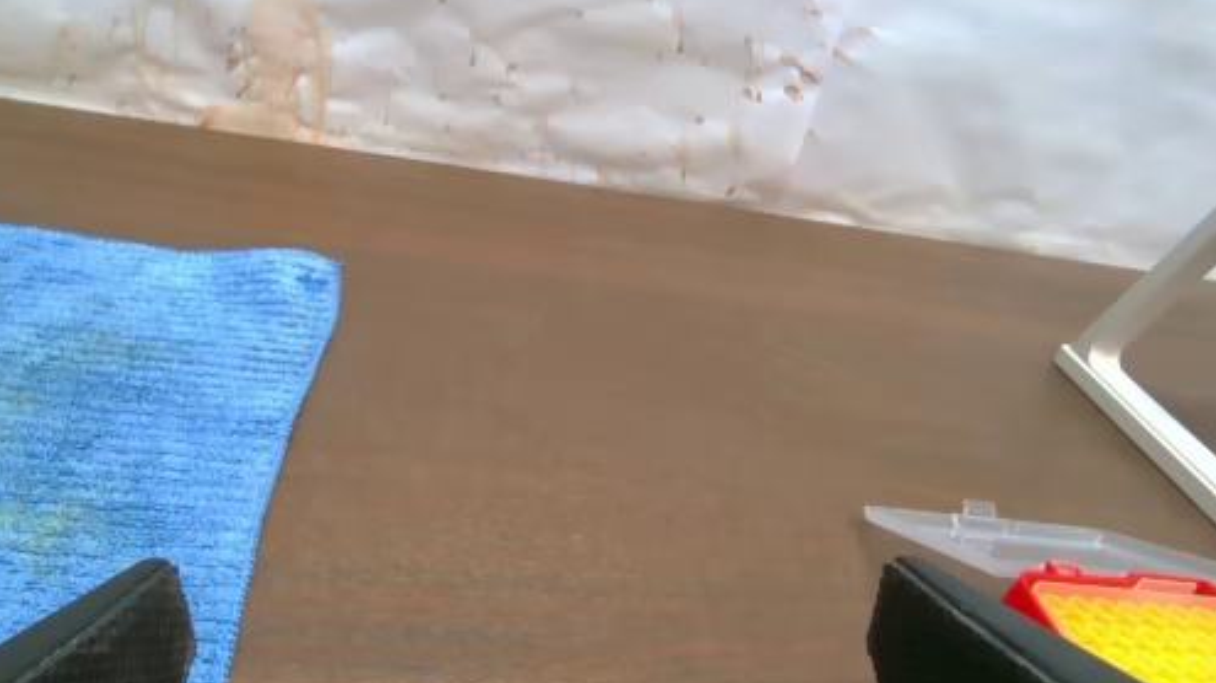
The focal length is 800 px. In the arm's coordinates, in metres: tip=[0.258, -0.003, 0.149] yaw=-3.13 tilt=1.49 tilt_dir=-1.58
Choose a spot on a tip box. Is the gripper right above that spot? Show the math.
Tip box: pixel (1165, 632)
Where the gripper would land: below the picture
Error right in the picture ~ 0.223 m
Error up in the picture ~ 0.109 m
Picture right, in the arm's axes = (cos(yaw), sin(yaw)) = (cos(-3.13), sin(-3.13)) = (-1.000, -0.012)
Picture up, in the arm's axes = (-sin(yaw), cos(yaw)) = (0.012, -1.000)
Move = error right * picture right + error up * picture up = 0.223 * (-1.000, -0.012) + 0.109 * (0.012, -1.000) = (-0.222, -0.112) m
Target = tip + move = (0.258, -0.003) + (-0.222, -0.112) = (0.036, -0.115) m
Length of the move = sqrt((-0.222)**2 + (-0.112)**2) = 0.249 m
Lined up (within 0.02 m)? 0.249 >= 0.02, so no
